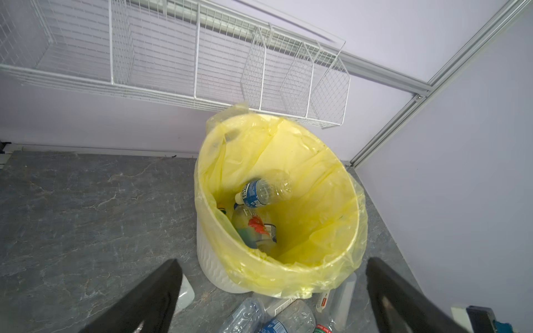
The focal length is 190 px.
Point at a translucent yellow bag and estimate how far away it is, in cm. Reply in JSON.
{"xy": [252, 143], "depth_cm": 39.0}
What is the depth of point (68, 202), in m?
0.419
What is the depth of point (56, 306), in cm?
32.7
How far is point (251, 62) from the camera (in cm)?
46.0
